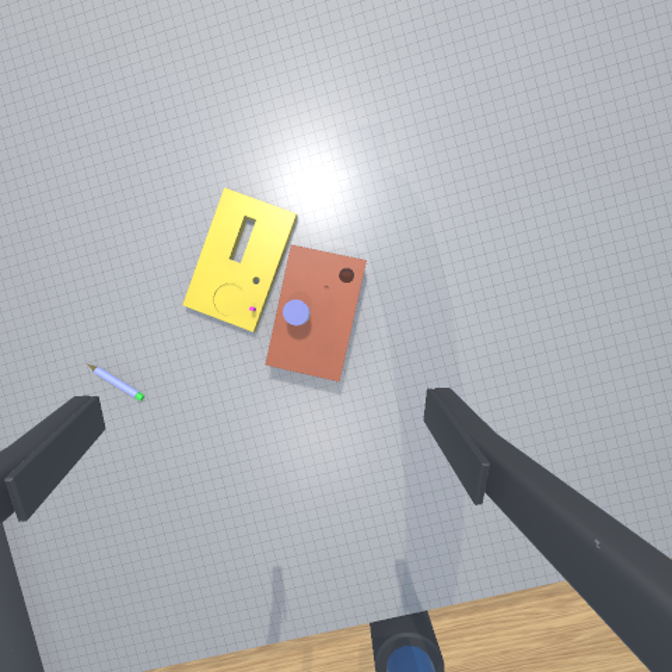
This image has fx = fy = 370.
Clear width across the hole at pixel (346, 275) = 2 centimeters
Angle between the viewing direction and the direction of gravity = 2 degrees
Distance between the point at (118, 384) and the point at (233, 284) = 21 centimeters
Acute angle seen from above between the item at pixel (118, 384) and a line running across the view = 31 degrees
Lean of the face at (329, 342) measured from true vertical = 90 degrees
